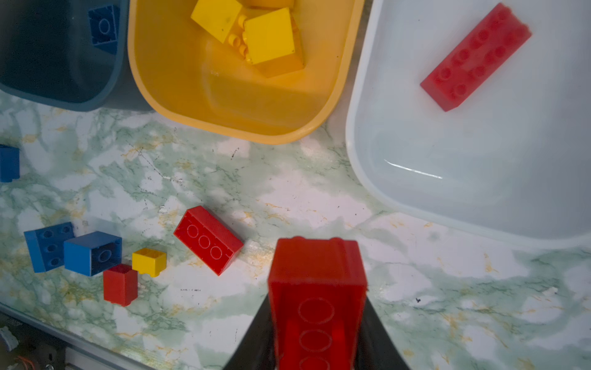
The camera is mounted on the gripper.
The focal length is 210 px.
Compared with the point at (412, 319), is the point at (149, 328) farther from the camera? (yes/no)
Yes.
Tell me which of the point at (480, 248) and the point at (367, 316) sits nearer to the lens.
The point at (367, 316).
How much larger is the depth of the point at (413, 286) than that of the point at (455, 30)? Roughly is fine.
3 cm.
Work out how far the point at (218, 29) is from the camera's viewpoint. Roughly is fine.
17 cm.
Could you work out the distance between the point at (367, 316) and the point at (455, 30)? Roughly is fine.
21 cm.
